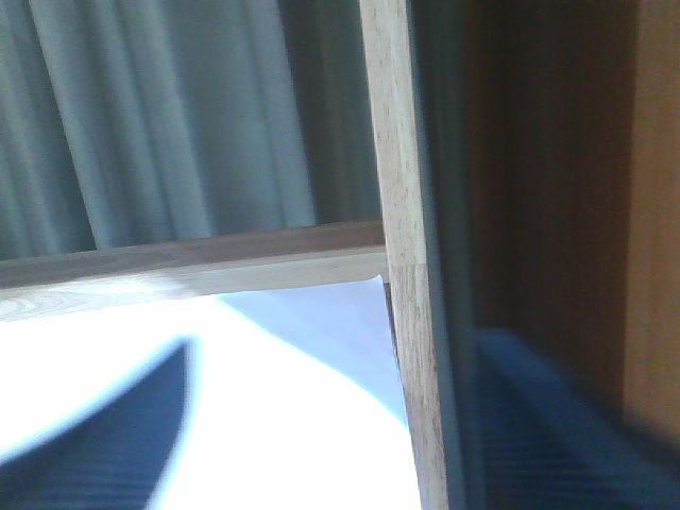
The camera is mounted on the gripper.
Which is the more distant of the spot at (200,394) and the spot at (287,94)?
The spot at (287,94).
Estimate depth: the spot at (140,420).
9.7cm.
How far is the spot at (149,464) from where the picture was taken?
10.1cm.
